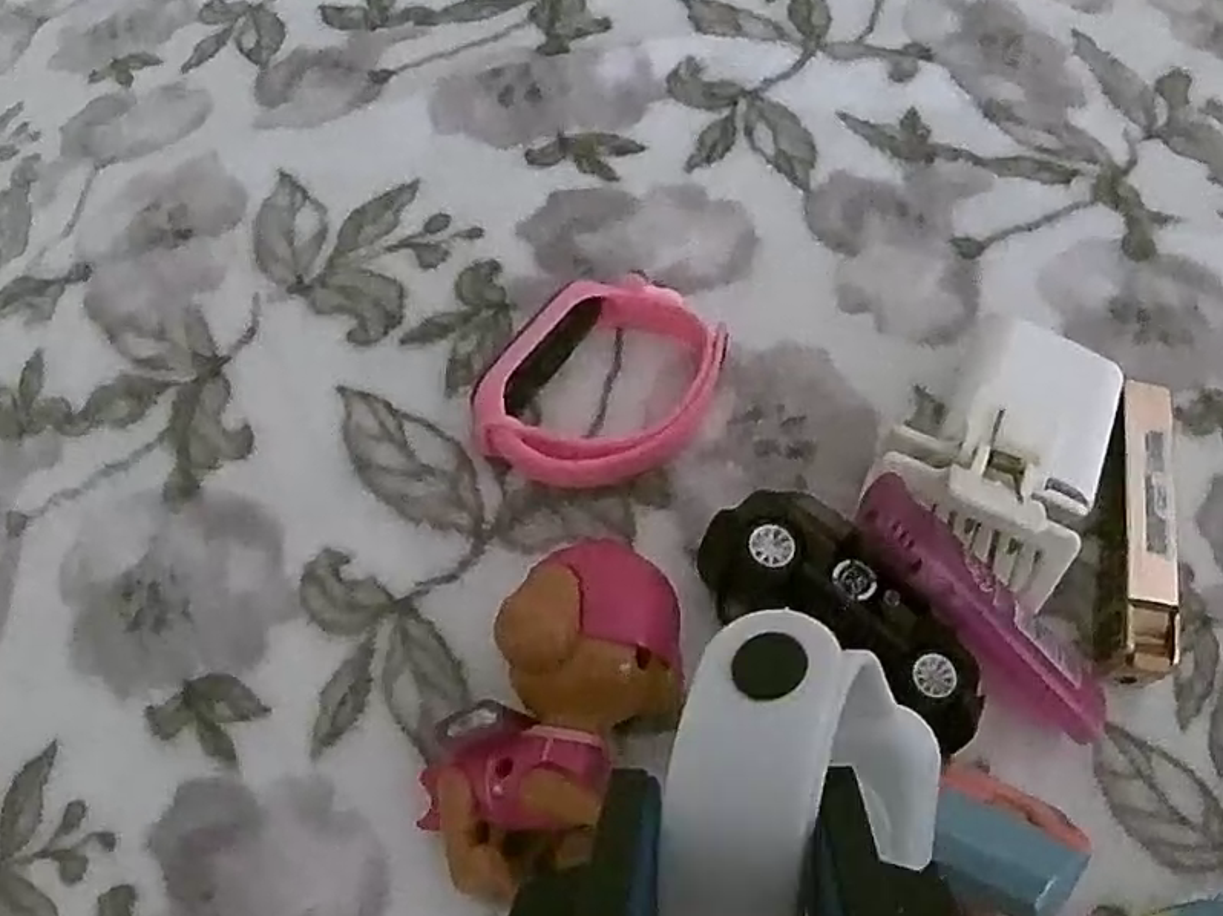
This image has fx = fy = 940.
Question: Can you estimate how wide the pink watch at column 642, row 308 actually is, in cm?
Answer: ~5 cm

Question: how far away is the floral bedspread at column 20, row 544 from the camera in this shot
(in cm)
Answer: ~22 cm

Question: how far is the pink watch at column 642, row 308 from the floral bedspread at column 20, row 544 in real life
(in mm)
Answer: ~192 mm

